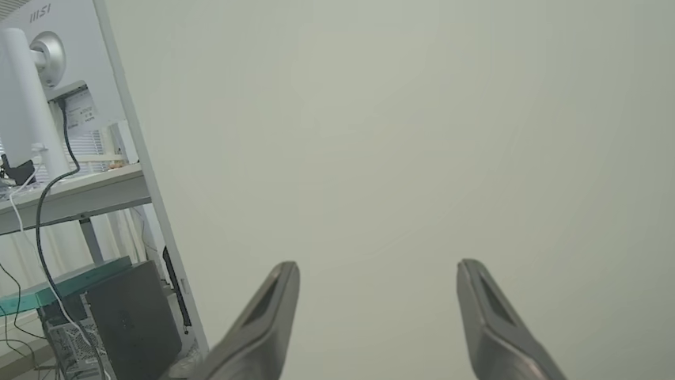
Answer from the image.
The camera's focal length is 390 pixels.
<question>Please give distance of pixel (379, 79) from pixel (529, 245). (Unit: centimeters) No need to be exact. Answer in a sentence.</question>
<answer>distance from pixel (379, 79) to pixel (529, 245) is roughly 38 centimeters</answer>
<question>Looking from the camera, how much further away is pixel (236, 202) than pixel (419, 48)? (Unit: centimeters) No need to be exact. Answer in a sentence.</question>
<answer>Behind pixel (419, 48), at a greater camera distance, sits pixel (236, 202), by 13 centimeters.</answer>
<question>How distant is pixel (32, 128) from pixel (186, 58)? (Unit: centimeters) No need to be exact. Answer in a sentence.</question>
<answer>In the real scene, pixel (186, 58) and pixel (32, 128) are separated by 41 centimeters, point to point.</answer>
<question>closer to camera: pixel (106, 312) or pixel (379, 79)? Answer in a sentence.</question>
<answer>In this photo, of pixel (106, 312) and pixel (379, 79), the one closer to the camera is pixel (379, 79).</answer>
